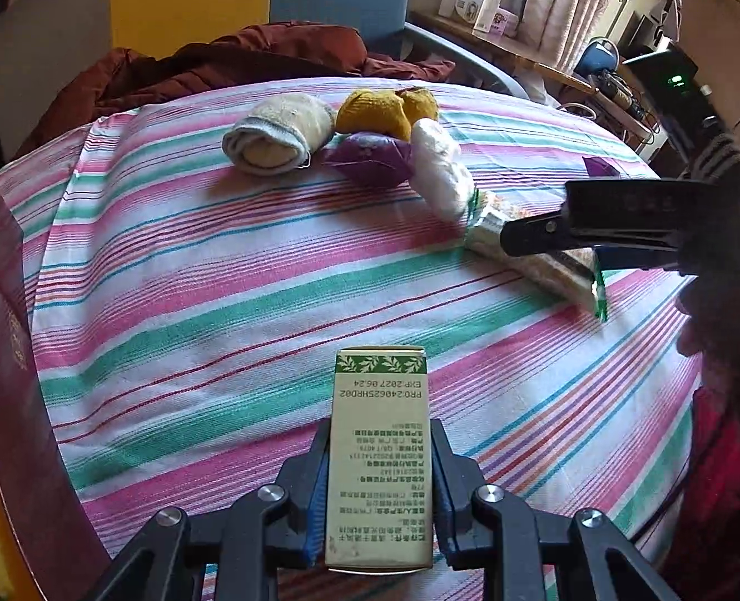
### Give the depth of the spot at x=89, y=312 relative to the camera. [centimetres] Number only.
13.6

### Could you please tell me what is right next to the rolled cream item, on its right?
A purple item and a yellow one

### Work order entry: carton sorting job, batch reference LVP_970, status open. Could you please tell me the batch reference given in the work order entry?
The batch reference is LVP_970.

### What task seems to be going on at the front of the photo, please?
Gripping a small box

### Please verify whether the lens is less than 24 cm from the packet at pixel x=549, y=267. Answer yes or no.
yes

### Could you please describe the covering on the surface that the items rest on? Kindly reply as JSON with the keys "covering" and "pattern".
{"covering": "cloth", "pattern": "multicoloured stripes"}

### From this vantage point, how far off is the purple pouch at pixel x=368, y=158 (centimetres)? Number only.
19.1

### distance from the striped tablecloth at pixel x=220, y=294 to the purple pouch at pixel x=368, y=158 (centimetres)? Number only.
11.3

